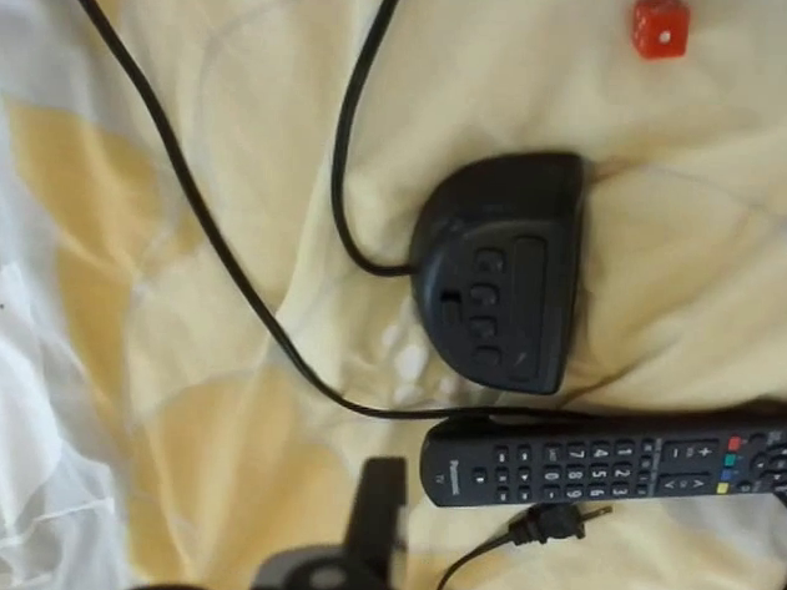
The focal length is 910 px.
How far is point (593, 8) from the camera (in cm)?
31.6
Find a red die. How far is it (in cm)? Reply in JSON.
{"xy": [661, 26], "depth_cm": 30.7}
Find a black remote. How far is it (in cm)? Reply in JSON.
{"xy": [661, 455], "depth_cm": 40.5}
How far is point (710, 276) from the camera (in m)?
0.375
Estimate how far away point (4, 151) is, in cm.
36.8
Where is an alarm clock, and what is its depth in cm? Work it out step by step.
Location: (506, 277)
Edge pixels: (483, 385), (500, 156)
Size in the image = √((500 - 483)² + (385 - 156)²) = 230 px
Actual size ≈ 9.2 cm
Depth = focal length · actual size / size in the image = 910 · 9.2 / 230 = 36.4 cm
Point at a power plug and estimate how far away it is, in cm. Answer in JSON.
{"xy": [550, 523], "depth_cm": 45.0}
